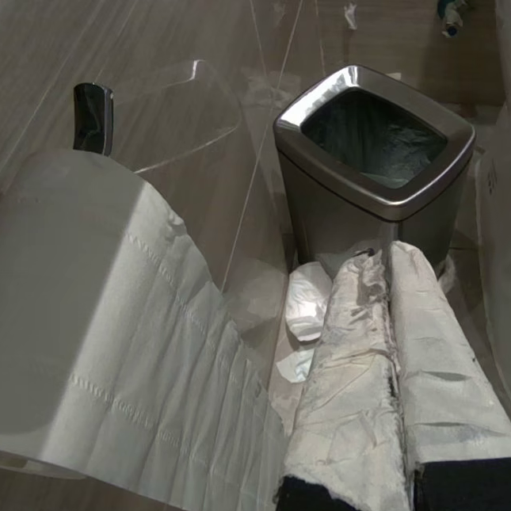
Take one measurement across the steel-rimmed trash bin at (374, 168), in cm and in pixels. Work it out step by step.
Actual size ~ 22.9 cm
Edges: (282, 172), (467, 165)
Size in pixels = sqrt((467 - 282)**2 + (172 - 165)**2) = 185 px
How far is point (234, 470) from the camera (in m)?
0.30
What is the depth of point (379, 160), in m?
0.75
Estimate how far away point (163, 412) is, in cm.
21.3
